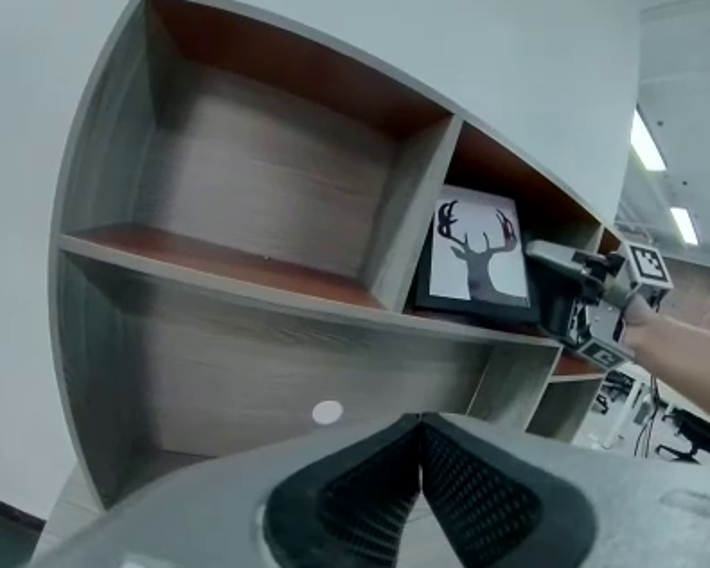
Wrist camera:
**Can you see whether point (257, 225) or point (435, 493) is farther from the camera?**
point (257, 225)

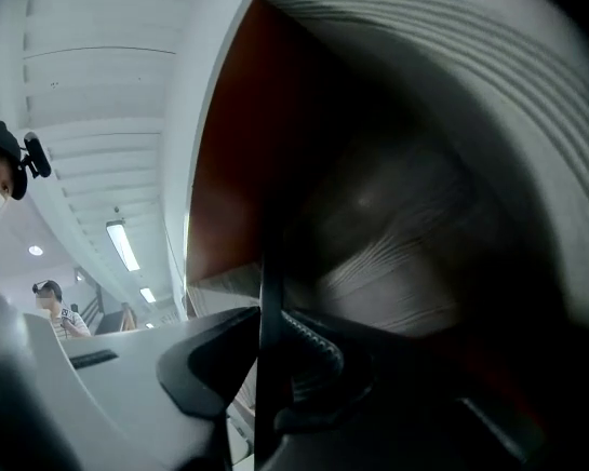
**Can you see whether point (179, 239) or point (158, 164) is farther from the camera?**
point (158, 164)

